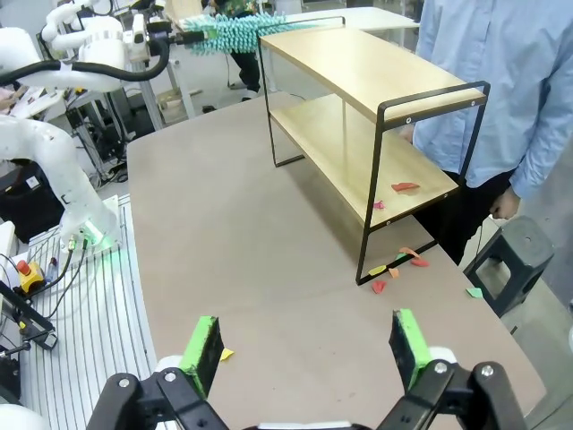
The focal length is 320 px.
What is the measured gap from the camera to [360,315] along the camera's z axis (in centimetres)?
54.5

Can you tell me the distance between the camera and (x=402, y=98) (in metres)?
0.33

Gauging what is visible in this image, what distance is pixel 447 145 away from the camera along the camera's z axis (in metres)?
0.73

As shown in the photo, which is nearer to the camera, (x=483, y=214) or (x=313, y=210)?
(x=313, y=210)

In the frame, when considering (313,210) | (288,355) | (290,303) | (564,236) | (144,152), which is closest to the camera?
(288,355)

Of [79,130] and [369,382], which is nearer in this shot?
[369,382]

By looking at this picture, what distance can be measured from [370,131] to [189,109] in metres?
1.92

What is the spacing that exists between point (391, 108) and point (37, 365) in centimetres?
99.7

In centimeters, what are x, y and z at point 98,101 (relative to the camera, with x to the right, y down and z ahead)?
(-167.5, -107.4, 241.3)

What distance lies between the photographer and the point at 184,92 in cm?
210.5

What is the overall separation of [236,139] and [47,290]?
0.76 meters

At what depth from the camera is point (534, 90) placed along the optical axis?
0.48 m

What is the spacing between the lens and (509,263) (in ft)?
3.51

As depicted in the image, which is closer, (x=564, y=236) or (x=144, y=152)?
(x=144, y=152)

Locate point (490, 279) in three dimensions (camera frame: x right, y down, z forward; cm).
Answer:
(99.1, 28.0, 134.0)

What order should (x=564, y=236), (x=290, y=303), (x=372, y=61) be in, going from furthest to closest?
(x=564, y=236)
(x=290, y=303)
(x=372, y=61)

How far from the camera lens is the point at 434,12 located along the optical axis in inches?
23.53

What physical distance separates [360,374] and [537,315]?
141.5 centimetres

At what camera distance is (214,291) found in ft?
1.99

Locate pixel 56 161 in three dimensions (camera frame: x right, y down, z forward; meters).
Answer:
(-0.564, -0.149, 0.648)

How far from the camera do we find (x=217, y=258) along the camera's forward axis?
0.66 metres

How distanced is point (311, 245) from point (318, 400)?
308 millimetres

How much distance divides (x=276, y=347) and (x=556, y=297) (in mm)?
1686
